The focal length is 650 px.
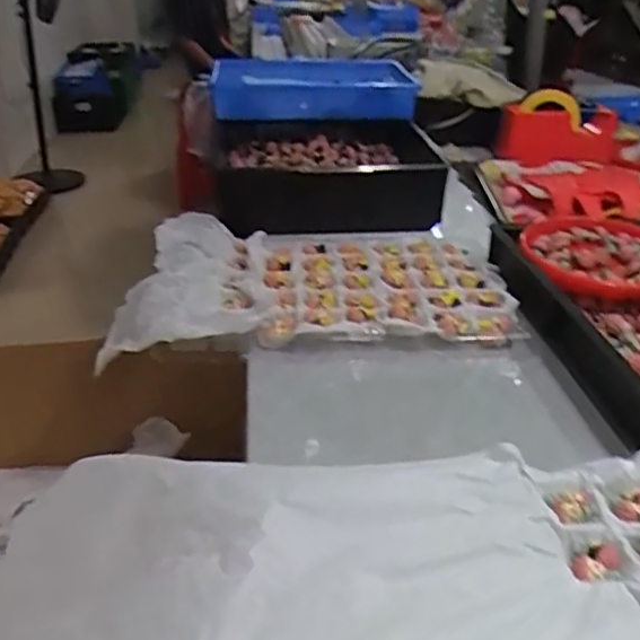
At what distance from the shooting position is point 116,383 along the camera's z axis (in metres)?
0.856

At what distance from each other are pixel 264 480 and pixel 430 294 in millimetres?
353

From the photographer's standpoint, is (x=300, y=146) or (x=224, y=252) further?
(x=300, y=146)

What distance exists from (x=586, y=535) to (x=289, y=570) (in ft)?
0.662

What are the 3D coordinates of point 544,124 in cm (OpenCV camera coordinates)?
(42.8, -37.2, 123.3)

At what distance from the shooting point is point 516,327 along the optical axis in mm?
694

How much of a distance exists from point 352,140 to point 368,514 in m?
0.890

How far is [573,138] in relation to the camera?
4.122 ft

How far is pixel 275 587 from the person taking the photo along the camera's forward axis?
38.6 centimetres

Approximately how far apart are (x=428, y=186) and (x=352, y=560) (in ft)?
2.127

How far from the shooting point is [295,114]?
1.138 m

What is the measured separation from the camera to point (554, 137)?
4.092 feet

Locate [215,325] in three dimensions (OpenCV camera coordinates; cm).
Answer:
(-10.4, 0.6, 64.4)

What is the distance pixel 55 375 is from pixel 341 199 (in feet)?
1.480

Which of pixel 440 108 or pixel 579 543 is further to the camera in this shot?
pixel 440 108

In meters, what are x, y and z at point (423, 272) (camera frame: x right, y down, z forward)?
(0.126, -0.057, 0.783)

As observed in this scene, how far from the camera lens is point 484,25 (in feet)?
4.952

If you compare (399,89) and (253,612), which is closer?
(253,612)

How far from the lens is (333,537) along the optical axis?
1.377 feet

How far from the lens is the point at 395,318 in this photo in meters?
0.682

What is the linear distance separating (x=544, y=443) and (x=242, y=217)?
523 mm

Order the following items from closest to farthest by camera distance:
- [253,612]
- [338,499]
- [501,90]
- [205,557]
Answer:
[253,612] → [205,557] → [338,499] → [501,90]

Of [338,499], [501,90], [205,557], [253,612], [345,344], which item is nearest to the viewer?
[253,612]
